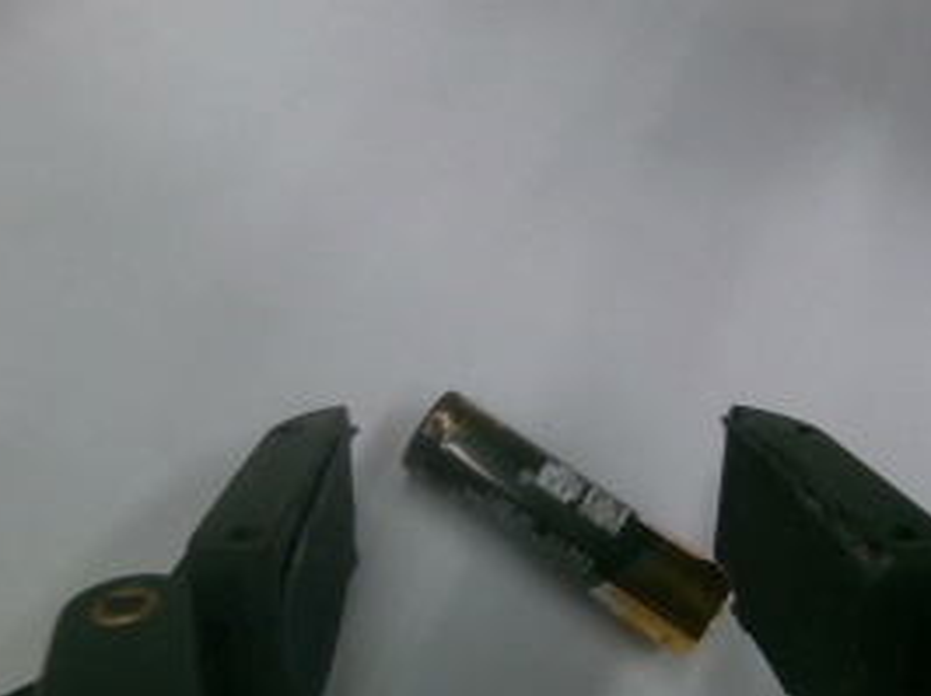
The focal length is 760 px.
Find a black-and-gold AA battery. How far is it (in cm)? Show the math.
Location: (659, 585)
Edge pixels: (422, 428), (711, 619)
Size in the image = sqrt((711 - 422)^2 + (619 - 428)^2) = 346 px
True size: about 4.8 cm
Depth = focal length * true size / size in the image = 760 * 4.8 / 346 = 10.5 cm
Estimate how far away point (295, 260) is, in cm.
13.6
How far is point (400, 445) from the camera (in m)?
0.123
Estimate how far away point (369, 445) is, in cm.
12.2
